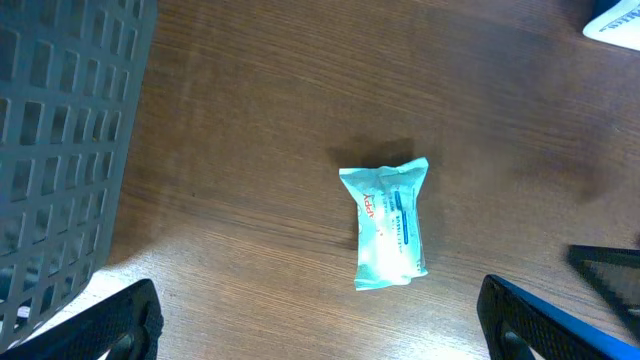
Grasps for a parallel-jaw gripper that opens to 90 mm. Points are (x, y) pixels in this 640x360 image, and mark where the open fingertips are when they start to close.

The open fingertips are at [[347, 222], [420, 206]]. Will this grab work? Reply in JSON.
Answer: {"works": true}

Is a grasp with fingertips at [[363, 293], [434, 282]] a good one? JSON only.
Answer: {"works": false, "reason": "slips"}

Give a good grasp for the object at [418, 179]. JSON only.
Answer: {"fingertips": [[346, 228], [422, 218]]}

